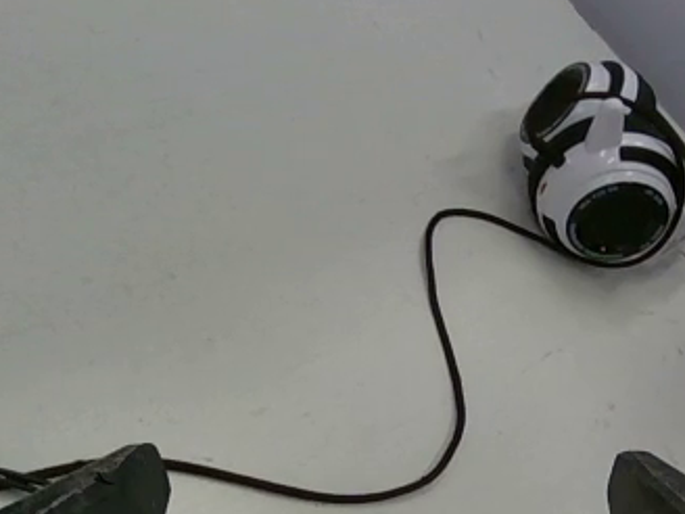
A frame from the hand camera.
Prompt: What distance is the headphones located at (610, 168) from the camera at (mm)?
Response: ~507 millimeters

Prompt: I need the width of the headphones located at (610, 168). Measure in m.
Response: ~0.103 meters

